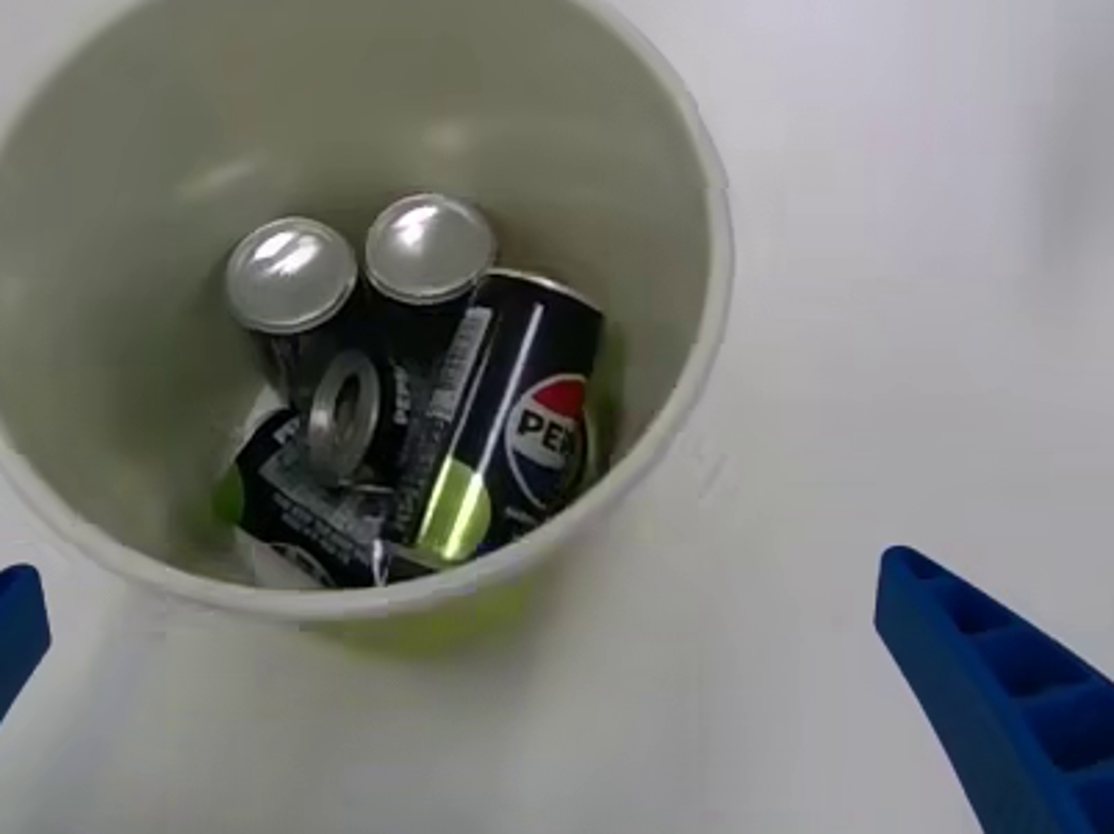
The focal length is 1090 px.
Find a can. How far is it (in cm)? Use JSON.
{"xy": [502, 433], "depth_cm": 34.6}
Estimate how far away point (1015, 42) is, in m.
0.595
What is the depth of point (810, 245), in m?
0.539
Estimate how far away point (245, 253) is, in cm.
41.1
